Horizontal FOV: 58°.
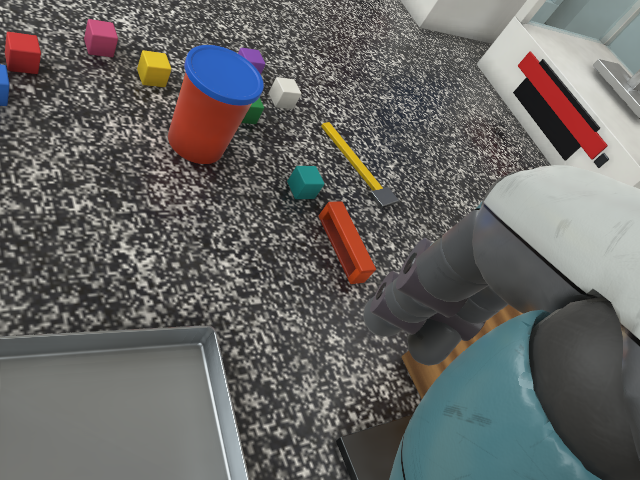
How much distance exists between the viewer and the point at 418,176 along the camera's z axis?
94.9cm

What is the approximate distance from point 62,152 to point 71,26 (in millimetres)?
238

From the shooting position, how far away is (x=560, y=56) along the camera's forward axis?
1.227m

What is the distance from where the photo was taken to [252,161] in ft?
2.579

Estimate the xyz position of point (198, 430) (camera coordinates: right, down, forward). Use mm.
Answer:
(-111, 174, 527)

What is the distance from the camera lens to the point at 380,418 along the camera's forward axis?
2.063 feet

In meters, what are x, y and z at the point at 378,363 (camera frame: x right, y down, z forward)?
(0.068, 0.144, 0.674)

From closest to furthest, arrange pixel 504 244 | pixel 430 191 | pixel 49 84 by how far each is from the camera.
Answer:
1. pixel 504 244
2. pixel 49 84
3. pixel 430 191

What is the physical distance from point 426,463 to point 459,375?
1.7 cm

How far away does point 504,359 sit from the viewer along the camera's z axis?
0.313 feet

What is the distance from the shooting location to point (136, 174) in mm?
680

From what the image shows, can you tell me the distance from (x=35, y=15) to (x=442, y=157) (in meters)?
0.663

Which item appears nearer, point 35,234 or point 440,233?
point 35,234

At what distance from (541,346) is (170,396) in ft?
1.607

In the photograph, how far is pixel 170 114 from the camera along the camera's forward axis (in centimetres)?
76.8

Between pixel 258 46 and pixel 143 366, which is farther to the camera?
pixel 258 46

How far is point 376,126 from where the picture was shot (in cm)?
98.3

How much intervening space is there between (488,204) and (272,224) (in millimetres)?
591

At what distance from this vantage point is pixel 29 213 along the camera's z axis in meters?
0.585

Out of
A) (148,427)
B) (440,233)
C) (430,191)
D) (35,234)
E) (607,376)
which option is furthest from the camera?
(430,191)

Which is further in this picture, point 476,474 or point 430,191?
point 430,191

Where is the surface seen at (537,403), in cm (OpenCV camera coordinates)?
(3.4, 2.5, 8.9)
